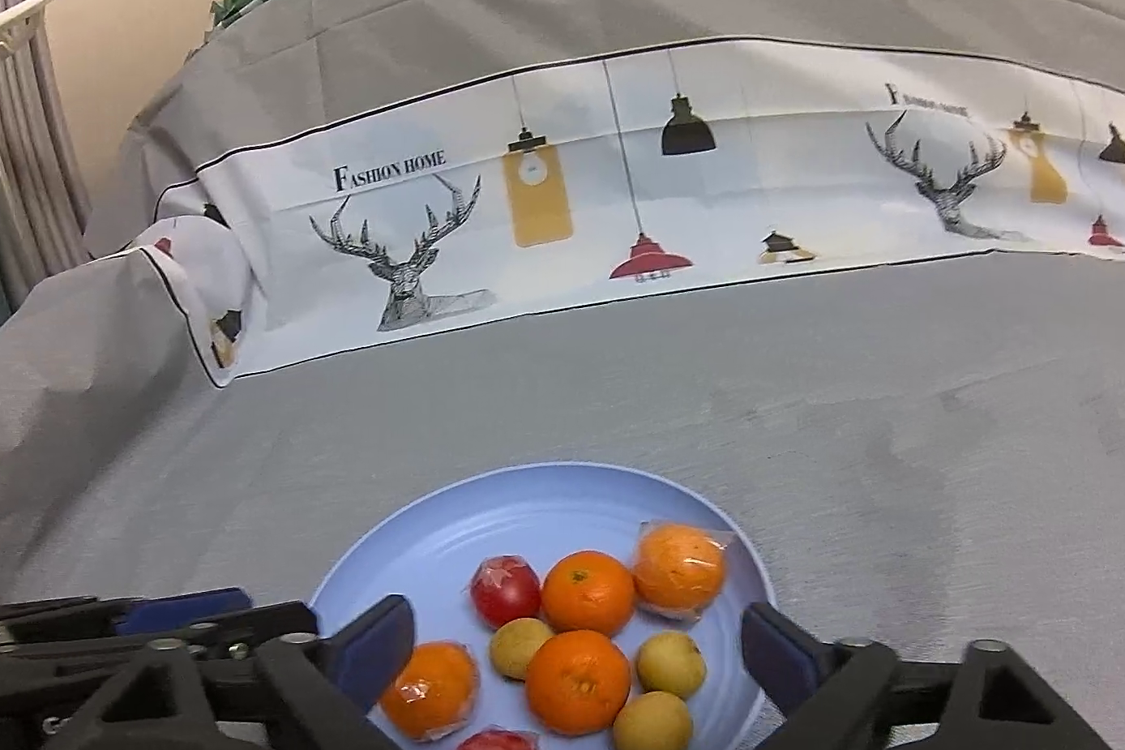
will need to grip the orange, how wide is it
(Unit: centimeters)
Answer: 3.7
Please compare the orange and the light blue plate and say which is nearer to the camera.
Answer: orange
